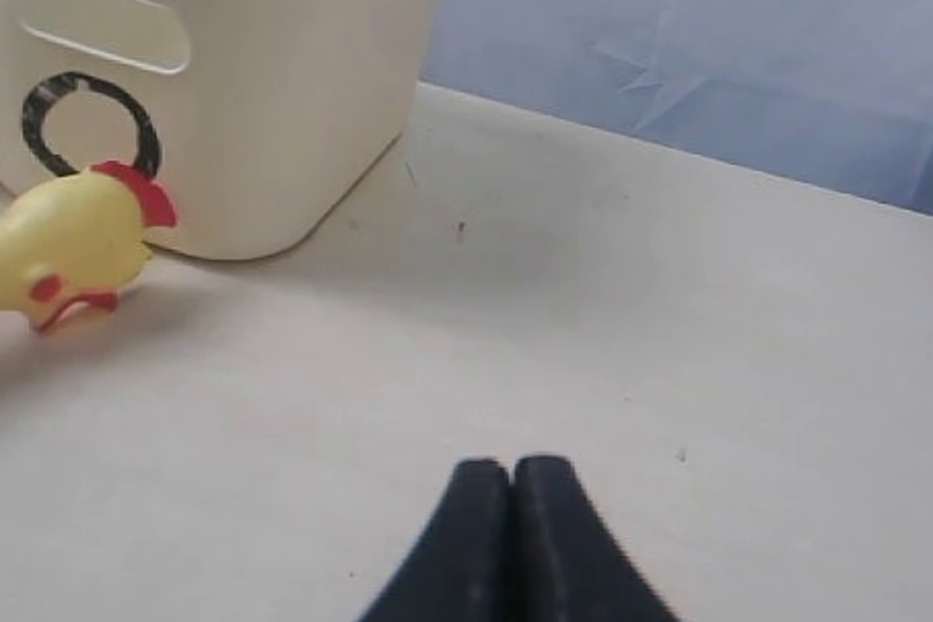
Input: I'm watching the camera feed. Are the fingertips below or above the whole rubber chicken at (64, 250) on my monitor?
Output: The fingertips appear below the whole rubber chicken at (64, 250) in the picture.
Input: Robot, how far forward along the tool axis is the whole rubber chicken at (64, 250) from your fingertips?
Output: Along the gripper's pointing direction, the whole rubber chicken at (64, 250) lies ahead of the fingertips by 25.7 cm.
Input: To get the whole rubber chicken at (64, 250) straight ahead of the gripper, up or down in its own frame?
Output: In the end effector's frame, the vertical direction toward the whole rubber chicken at (64, 250) is down.
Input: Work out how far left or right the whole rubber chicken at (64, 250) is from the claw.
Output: Relative to the jaws, the side-to-side position of the whole rubber chicken at (64, 250) is 16.3 cm left.
